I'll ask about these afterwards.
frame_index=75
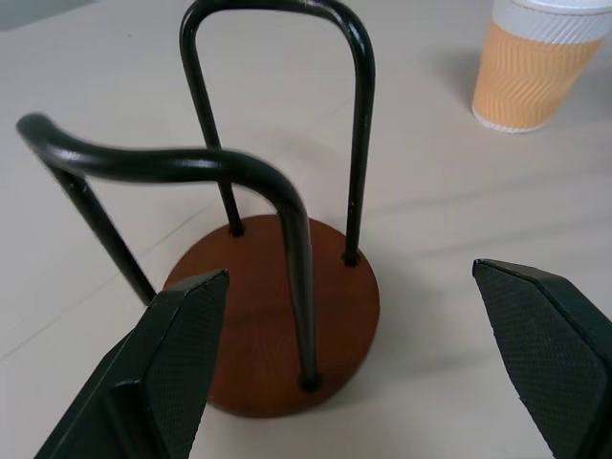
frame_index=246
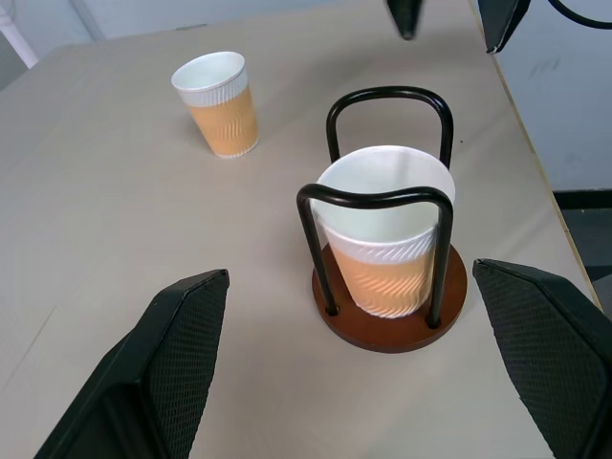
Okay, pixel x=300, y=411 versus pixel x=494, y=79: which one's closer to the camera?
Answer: pixel x=300, y=411
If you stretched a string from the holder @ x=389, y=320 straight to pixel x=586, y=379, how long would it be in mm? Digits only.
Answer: 180
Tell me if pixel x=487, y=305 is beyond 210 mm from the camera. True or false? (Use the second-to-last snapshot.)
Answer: False.
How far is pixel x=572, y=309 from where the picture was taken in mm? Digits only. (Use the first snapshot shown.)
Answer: 69
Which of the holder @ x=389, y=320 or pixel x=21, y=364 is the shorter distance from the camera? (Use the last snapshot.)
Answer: holder @ x=389, y=320
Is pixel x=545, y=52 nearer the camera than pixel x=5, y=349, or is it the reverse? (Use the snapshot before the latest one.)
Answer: pixel x=5, y=349
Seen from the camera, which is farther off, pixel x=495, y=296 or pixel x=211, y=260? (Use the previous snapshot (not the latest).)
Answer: pixel x=211, y=260
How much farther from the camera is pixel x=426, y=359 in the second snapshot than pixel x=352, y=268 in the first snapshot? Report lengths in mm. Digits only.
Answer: 49
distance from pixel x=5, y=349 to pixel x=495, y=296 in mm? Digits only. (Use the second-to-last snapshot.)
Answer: 219
